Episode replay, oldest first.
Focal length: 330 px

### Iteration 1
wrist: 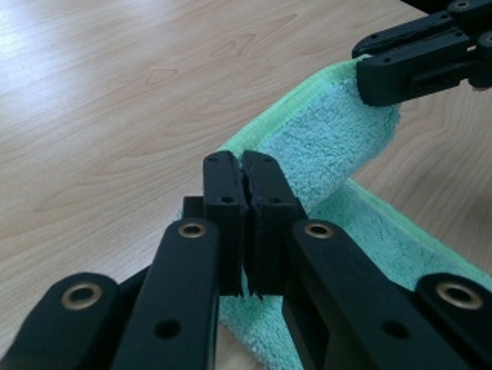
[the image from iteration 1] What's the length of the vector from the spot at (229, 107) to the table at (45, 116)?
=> Somewhere around 132 mm.
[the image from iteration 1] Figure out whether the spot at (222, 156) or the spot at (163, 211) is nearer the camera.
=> The spot at (222, 156) is closer to the camera.

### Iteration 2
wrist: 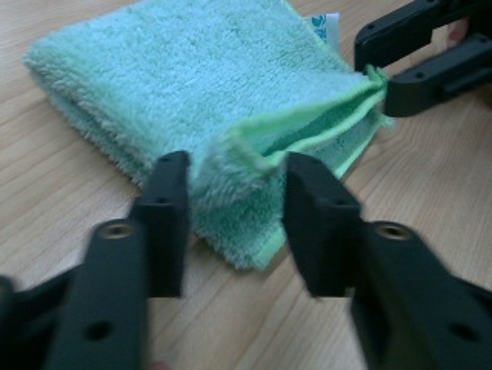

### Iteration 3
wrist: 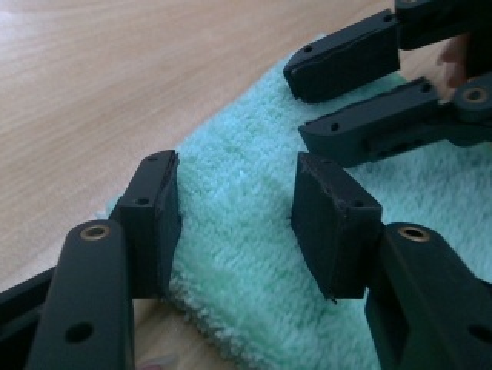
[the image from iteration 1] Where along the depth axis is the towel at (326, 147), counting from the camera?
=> It's 132 mm away.
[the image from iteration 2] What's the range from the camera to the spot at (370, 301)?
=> I'd say 71 mm.
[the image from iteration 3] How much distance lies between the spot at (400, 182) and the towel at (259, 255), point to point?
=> Estimated: 66 mm.
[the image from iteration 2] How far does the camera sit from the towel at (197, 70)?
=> It's about 148 mm away.
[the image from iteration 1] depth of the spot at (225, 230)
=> 83 mm.
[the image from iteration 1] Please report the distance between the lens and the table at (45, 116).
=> It's about 216 mm away.
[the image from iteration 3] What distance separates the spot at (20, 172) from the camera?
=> Approximately 105 mm.
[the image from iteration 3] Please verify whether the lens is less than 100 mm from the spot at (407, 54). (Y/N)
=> N.
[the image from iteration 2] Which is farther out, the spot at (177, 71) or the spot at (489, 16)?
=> The spot at (489, 16) is farther.
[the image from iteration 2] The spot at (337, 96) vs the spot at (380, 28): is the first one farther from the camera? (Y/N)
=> N.
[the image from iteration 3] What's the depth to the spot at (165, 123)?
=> Its depth is about 132 mm.
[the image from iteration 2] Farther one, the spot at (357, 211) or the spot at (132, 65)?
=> The farther one is the spot at (132, 65).
